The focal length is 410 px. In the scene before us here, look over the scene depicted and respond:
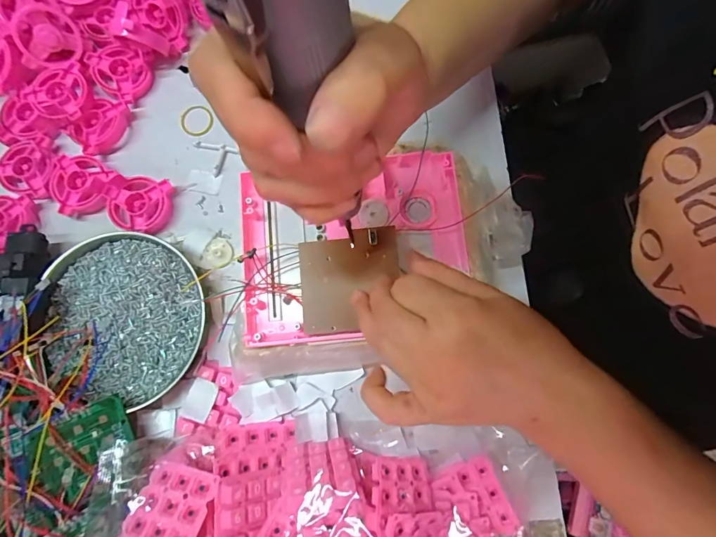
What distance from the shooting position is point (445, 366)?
8.33 inches

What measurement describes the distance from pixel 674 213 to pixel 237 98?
21.7 cm

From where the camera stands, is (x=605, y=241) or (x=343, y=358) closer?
(x=343, y=358)

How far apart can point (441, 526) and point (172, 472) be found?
0.17 m

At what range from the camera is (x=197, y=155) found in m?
0.36

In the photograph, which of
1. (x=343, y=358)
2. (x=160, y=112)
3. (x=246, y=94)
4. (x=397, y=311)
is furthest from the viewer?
(x=160, y=112)

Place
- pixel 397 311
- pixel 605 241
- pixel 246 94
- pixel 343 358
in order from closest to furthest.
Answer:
pixel 246 94
pixel 397 311
pixel 343 358
pixel 605 241

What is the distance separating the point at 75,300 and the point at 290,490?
0.23 meters

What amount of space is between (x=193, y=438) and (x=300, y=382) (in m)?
0.09

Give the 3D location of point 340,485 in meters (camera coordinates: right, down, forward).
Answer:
(-0.011, 0.135, 0.253)

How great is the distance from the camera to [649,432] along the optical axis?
218 mm

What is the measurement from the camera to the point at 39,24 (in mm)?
342

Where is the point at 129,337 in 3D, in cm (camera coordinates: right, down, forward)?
(-17.9, 5.4, 31.7)

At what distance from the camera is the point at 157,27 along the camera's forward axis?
0.37 m

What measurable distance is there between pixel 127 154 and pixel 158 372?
19.7cm

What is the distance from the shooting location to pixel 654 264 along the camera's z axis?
0.754 ft

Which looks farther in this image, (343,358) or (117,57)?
(117,57)

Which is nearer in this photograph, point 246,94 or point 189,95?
point 246,94

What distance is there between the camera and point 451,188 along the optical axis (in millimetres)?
308

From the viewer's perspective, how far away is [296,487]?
250 mm

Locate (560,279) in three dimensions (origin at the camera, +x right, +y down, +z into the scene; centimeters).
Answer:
(16.6, 0.9, 33.3)

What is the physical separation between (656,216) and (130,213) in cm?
37.0

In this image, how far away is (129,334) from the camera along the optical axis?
0.32 meters
